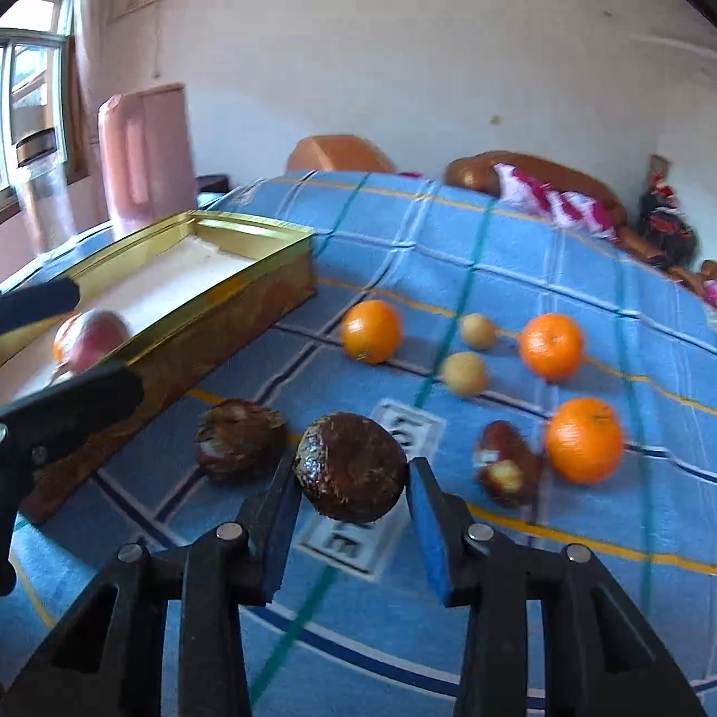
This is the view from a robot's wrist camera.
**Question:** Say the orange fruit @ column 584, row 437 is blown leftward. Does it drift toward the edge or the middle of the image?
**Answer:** The middle

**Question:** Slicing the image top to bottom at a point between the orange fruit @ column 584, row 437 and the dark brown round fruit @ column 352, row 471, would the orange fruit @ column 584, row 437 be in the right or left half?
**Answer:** Right

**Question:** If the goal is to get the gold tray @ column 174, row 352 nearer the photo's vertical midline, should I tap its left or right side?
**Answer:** Left

